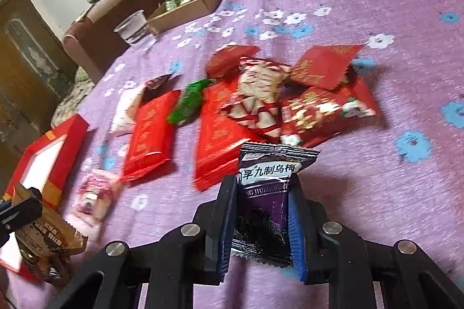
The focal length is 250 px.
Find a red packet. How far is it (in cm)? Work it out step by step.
Location: (225, 61)
Endpoints: (206, 72), (255, 45)
Size in the image = sqrt((255 - 206)**2 + (72 - 45)**2) = 56 px
Physical size ~ 5.2 cm
Depth = focal length * physical size / size in the image = 250 * 5.2 / 56 = 23.2 cm
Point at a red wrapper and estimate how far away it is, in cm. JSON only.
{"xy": [150, 146], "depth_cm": 21.2}
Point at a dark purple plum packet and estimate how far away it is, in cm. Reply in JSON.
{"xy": [266, 166], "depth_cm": 11.7}
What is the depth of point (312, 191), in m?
0.138
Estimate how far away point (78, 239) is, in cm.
15.7
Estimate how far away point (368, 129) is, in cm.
14.9
